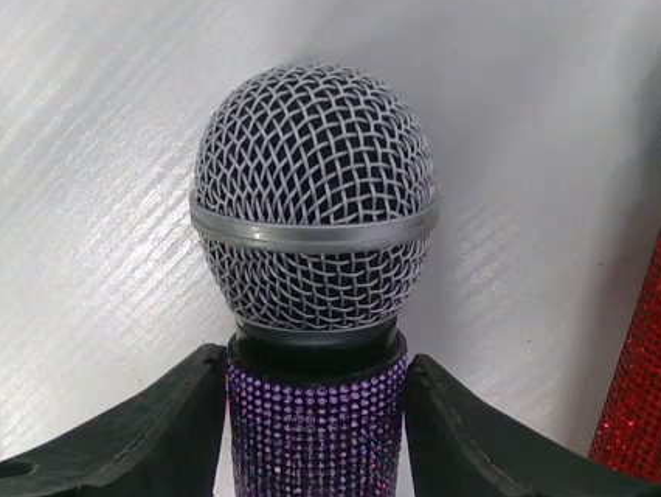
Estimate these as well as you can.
Hey, which is nearer the camera, the spot at pixel (92, 61) or the spot at pixel (591, 421)? The spot at pixel (92, 61).
Give the depth of the spot at pixel (627, 219) relative to the camera. 15.1 cm.
Where along the depth axis is the spot at pixel (323, 16), counting from the camera? 14.0 cm.
need distance the spot at pixel (323, 16) to the spot at pixel (92, 61) 5.5 cm.
